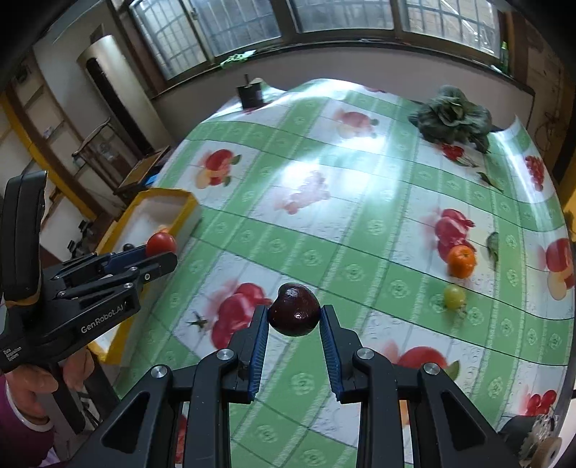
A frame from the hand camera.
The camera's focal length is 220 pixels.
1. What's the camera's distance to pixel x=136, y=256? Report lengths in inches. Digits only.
6.9
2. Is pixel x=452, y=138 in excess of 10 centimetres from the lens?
yes
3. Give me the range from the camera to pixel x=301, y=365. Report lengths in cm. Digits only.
19.9
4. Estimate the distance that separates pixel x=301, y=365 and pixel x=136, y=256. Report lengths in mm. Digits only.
191
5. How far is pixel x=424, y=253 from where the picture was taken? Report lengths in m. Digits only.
0.223
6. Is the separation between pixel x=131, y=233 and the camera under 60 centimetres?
yes
